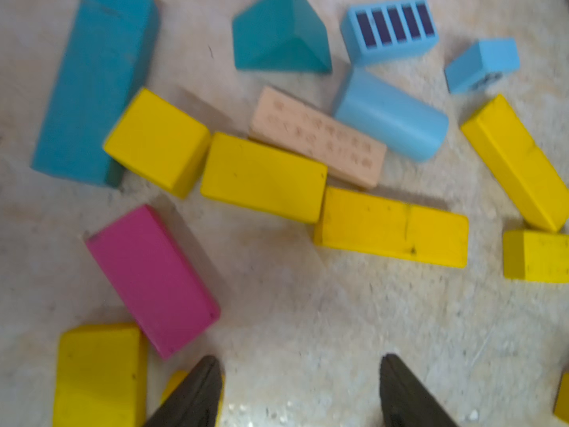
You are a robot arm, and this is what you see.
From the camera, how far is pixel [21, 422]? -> 11.7 centimetres
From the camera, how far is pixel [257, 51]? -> 14.4 centimetres
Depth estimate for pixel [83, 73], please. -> 12.5 centimetres
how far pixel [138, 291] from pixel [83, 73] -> 9.4 centimetres
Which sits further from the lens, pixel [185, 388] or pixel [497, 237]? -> pixel [497, 237]
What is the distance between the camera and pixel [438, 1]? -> 18.7 centimetres
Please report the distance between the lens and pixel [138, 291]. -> 11.8 centimetres
